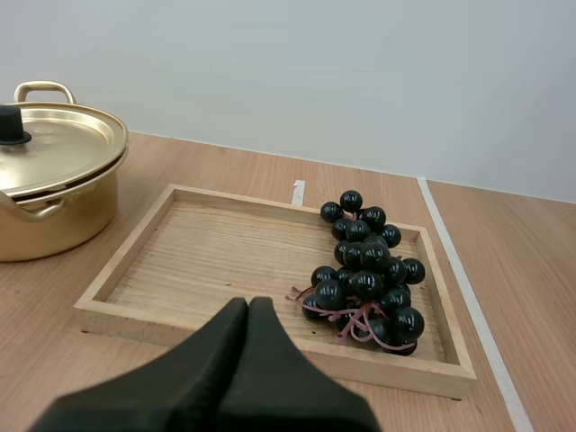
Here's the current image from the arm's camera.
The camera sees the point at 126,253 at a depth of 26.9 cm.
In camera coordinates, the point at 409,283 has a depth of 27.1 cm.
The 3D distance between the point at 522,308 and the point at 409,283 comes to 12.2 cm.
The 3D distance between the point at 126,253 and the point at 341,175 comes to 28.7 cm.
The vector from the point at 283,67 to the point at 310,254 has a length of 23.7 cm.
